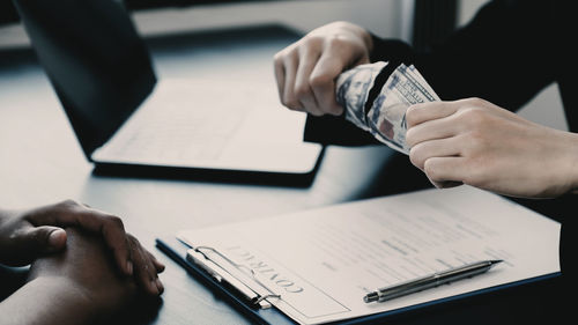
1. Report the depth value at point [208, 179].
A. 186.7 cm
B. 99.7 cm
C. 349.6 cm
B.
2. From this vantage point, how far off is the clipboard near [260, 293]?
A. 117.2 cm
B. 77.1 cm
B.
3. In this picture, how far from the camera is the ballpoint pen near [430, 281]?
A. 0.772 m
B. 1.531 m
A.
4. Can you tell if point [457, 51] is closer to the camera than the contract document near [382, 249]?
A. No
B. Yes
A.
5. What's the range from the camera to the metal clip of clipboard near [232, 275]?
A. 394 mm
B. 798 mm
B.
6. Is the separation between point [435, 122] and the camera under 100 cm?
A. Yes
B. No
A.
